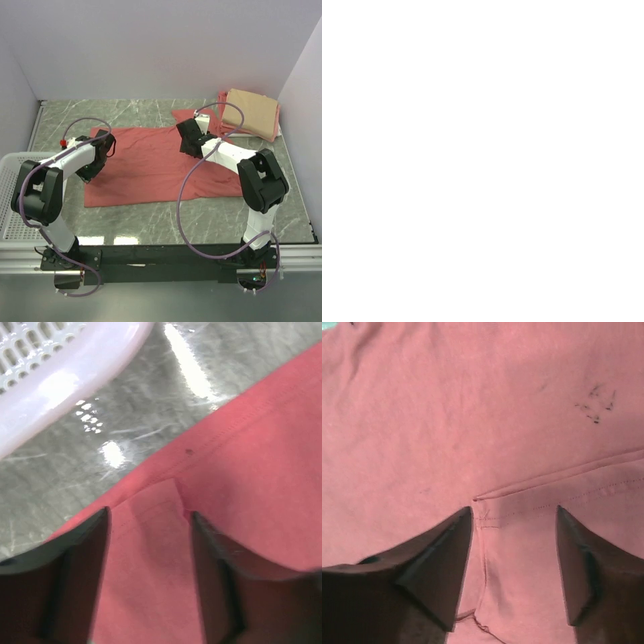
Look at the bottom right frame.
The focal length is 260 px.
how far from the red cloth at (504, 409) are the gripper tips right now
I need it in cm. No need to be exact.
8

